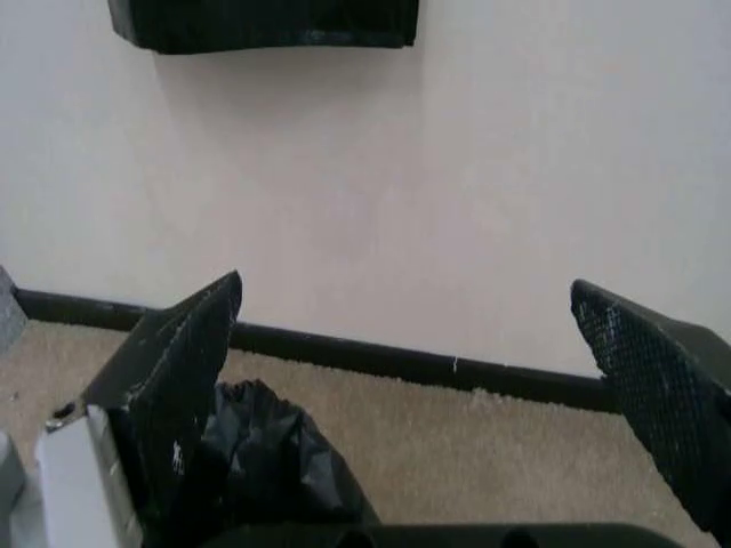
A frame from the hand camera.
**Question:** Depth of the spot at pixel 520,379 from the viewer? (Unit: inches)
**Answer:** 22.4

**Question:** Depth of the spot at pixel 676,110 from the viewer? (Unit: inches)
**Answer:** 12.7

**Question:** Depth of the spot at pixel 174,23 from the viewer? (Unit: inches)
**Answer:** 11.9

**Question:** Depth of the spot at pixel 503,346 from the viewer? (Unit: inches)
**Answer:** 21.0

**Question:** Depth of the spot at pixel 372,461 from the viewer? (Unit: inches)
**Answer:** 21.5

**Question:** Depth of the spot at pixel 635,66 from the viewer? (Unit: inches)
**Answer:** 12.3

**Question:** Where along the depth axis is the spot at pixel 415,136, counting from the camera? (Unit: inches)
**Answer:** 15.2

